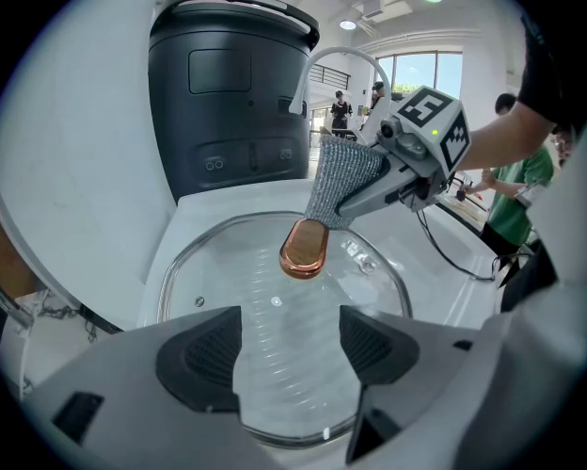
Q: Of pixel 293,317 and pixel 362,275, which has the smaller depth?
A: Pixel 293,317
Q: Give the pixel coordinates of a handle.
A: 303,248
Q: Which one is farther, camera-wise: pixel 420,290 or pixel 215,284?
A: Pixel 420,290
Q: Distance from camera: which is greater, pixel 309,193 or the cloth?
A: Pixel 309,193
